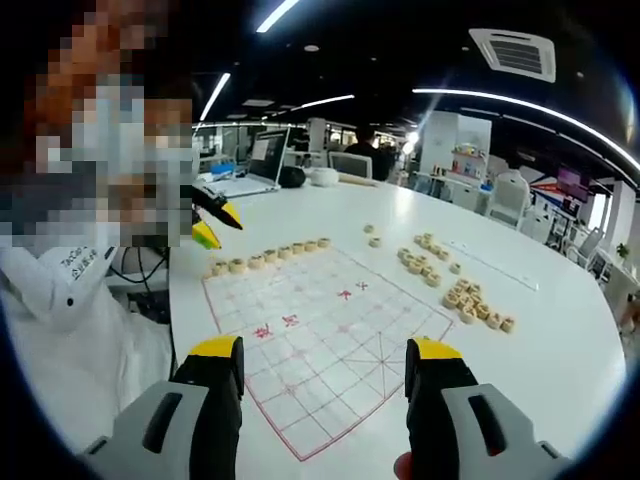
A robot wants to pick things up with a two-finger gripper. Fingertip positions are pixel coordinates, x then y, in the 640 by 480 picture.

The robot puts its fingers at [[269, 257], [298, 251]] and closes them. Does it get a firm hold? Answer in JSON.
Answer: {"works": false, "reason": "too_narrow"}

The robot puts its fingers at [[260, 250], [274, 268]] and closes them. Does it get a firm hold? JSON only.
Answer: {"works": true}

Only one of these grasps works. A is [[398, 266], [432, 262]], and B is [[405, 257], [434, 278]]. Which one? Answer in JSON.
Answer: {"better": "A", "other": "too_narrow"}

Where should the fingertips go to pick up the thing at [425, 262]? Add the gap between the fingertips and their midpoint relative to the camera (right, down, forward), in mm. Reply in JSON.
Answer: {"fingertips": [[401, 268], [435, 265]], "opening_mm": 80, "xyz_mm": [175, 48, 360]}

